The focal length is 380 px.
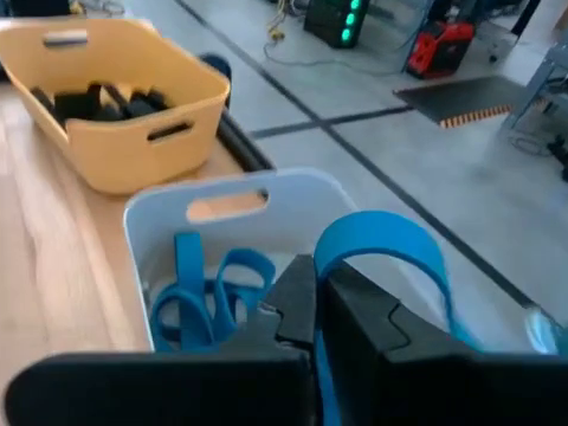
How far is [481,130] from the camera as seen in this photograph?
2515 millimetres

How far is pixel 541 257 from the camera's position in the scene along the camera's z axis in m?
1.718

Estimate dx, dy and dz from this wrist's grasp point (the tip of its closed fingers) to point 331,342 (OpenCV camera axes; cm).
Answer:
(0.3, 1.1, -2.0)

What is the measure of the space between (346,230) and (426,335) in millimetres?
42

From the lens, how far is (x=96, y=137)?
10.81 inches

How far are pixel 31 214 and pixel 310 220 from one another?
0.712 feet

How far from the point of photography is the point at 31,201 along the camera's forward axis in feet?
1.001

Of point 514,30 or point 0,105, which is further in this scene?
point 514,30

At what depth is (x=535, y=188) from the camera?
2123 millimetres

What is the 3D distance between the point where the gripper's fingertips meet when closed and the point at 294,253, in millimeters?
199

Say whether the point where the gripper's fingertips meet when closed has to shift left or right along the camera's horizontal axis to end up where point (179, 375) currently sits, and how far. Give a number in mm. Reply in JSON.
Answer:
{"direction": "left", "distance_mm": 18}

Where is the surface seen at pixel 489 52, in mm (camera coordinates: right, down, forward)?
(1870, -1461, 3537)

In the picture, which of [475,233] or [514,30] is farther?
[514,30]

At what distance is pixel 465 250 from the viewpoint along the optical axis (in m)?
1.650

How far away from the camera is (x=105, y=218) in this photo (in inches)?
12.10

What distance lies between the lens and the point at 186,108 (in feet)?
1.013

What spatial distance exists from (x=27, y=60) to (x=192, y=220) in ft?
0.876

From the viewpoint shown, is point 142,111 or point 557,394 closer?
point 557,394

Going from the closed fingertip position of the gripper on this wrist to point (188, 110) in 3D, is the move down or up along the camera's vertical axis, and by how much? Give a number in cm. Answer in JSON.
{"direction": "up", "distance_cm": 10.1}

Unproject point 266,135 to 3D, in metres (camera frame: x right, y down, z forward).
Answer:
(-0.090, -0.401, 2.003)

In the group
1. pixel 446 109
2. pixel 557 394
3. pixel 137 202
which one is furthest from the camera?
pixel 446 109

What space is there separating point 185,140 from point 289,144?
1.670 meters

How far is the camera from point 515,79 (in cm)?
327.5

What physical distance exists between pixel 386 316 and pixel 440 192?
201.2cm

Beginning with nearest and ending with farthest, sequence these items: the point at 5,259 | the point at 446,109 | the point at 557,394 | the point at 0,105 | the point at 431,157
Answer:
the point at 557,394 < the point at 5,259 < the point at 0,105 < the point at 431,157 < the point at 446,109

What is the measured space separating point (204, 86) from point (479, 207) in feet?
6.060

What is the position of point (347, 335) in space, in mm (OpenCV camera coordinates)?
(13, 24, 77)
